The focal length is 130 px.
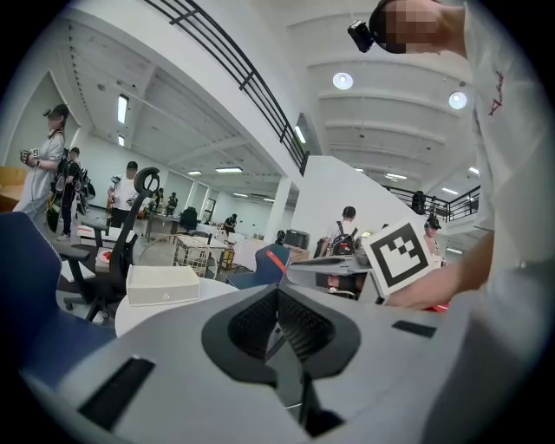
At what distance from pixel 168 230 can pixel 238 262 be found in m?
2.645

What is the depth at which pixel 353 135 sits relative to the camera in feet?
16.582

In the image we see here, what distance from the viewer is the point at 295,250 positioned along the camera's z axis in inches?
114.86

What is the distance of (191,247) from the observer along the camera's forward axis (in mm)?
1505

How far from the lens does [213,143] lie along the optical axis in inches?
107.83

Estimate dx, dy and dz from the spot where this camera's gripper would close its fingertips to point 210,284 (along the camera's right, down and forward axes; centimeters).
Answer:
(-31.6, 23.9, 42.9)

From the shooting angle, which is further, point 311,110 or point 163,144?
point 311,110

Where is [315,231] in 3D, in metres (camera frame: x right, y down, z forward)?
(1.112, 0.279, 3.665)

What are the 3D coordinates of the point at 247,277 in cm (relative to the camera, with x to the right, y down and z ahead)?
(-30.1, 59.1, 128.8)

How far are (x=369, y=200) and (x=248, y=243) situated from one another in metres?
3.365

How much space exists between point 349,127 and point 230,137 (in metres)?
5.422

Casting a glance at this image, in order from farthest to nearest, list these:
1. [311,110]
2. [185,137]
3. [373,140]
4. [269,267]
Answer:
[373,140], [311,110], [185,137], [269,267]

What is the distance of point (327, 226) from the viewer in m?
3.548

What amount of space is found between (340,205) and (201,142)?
414.0 centimetres

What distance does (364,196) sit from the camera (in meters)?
3.235

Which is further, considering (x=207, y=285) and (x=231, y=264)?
(x=231, y=264)

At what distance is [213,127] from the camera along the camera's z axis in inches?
85.60

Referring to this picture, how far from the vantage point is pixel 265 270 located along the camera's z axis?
1.335m

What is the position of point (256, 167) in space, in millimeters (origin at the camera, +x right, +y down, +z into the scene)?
(-626, -1667, 3867)

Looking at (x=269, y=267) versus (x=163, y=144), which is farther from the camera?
(x=163, y=144)

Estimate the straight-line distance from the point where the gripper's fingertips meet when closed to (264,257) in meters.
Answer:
1.331

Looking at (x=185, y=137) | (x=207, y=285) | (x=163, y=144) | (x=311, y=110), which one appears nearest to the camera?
(x=207, y=285)

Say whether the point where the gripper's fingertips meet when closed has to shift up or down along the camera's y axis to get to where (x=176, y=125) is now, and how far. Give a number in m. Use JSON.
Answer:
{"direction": "up", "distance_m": 2.260}

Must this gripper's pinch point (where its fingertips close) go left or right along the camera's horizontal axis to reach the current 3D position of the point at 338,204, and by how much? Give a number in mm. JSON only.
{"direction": "right", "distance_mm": 1763}

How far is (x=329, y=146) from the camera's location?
6.274 metres

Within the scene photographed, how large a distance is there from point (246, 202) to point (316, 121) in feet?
14.864

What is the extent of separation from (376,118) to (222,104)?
5.934 m
